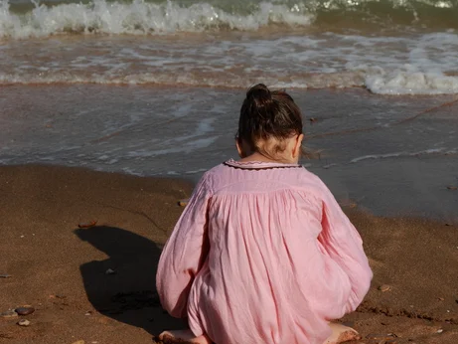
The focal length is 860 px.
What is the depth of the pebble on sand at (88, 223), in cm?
462.9
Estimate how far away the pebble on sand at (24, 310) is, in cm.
357.6
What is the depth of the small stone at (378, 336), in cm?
349.5
